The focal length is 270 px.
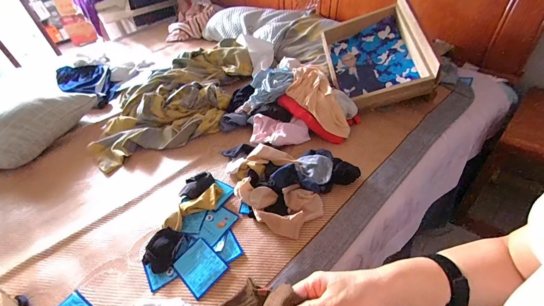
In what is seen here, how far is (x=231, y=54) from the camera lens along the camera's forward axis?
1.158m

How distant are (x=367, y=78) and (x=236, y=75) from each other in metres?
0.520

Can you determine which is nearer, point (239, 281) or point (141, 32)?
point (239, 281)

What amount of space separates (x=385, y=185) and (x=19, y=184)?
3.594 feet

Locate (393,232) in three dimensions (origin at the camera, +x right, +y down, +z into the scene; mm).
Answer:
(326, 213, 710)

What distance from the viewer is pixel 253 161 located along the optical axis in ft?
2.329

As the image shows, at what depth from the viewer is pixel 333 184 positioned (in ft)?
2.233

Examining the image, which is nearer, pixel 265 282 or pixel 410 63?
pixel 265 282

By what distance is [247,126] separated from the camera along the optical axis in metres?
0.925

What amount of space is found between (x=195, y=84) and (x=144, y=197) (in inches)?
17.13

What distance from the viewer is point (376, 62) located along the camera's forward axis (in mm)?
982

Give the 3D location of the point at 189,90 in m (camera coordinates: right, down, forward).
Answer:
(-0.295, -0.225, 0.952)

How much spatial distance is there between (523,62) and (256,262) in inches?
52.94

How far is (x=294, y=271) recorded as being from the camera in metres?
0.565

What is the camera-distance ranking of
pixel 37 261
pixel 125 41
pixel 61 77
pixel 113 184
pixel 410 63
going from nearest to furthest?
pixel 37 261 < pixel 113 184 < pixel 410 63 < pixel 61 77 < pixel 125 41

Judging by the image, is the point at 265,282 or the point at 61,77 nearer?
the point at 265,282

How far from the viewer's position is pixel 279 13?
1.356 metres

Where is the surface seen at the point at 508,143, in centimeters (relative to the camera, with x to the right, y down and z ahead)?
(75.7, -3.1, 85.2)

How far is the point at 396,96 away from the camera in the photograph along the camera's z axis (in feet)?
2.785

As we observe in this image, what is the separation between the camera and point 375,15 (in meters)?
0.978

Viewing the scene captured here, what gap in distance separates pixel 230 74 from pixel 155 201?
60.7 centimetres

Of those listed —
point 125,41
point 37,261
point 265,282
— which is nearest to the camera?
point 265,282

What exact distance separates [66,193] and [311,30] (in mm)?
1083
